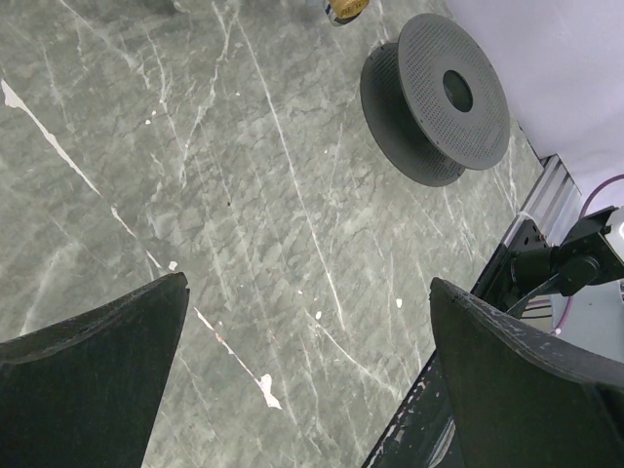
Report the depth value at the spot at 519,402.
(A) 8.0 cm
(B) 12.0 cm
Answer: (A)
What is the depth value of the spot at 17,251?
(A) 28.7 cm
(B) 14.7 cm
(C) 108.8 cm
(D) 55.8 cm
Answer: (A)
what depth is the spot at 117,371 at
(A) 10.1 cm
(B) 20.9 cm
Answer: (A)
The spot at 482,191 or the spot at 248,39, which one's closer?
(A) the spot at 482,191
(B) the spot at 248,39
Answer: (B)
